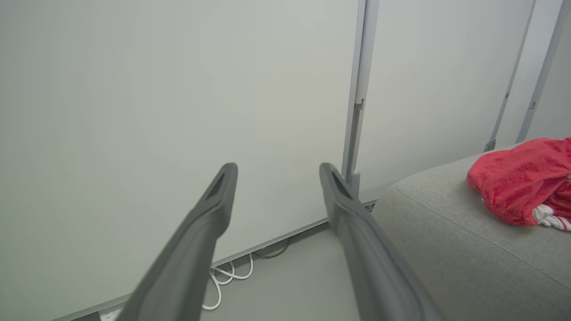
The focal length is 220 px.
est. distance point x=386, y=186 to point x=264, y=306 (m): 0.65
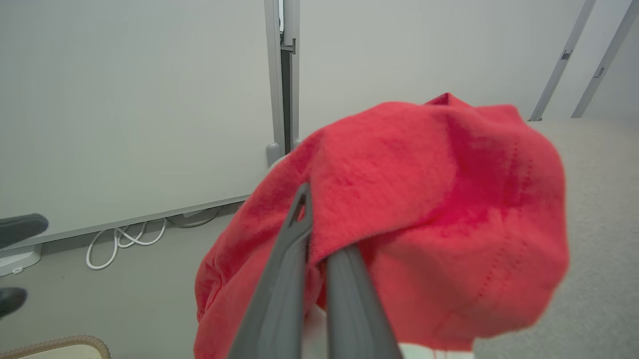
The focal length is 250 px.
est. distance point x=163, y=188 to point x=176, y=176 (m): 0.05
